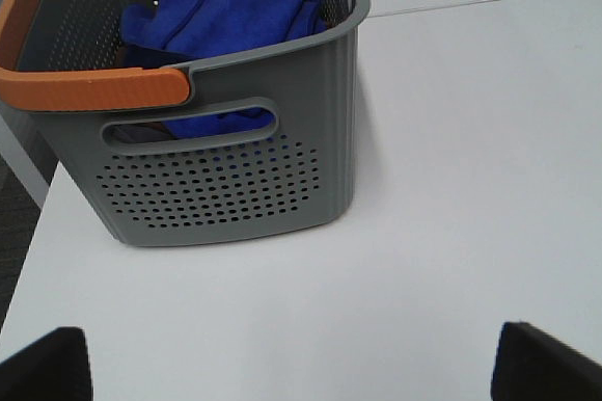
For alignment with the basket seen at (x=221, y=187), what lateral step should the arm take, in cm? A rough figure will do. Use a full sentence.
Answer: Taken left-right from the claw, the basket seen at (x=221, y=187) is located 5 cm to the left.
How much should the hand move in the plane normal to the approach direction to point right at the orange handle seen at (x=76, y=88), in cm? A rough figure will do. Use a full sentence.
Answer: Centering the claw on the orange handle seen at (x=76, y=88) means moving it 13 cm to the left and 4 cm up.
Tell me how far into the scene the basket seen at (x=221, y=187) sits, measured from the camera. Report lengths in cm. A rough figure will do. Use a full sentence.
Answer: In camera coordinates, the basket seen at (x=221, y=187) has a depth of 40 cm.
Forward gap along the tool axis between gripper tips and the orange handle seen at (x=76, y=88), in cm? A rough figure will do. Use a full sentence.
Answer: The orange handle seen at (x=76, y=88) lies ahead of the gripper tips, along the gripper axis, by 22 cm.
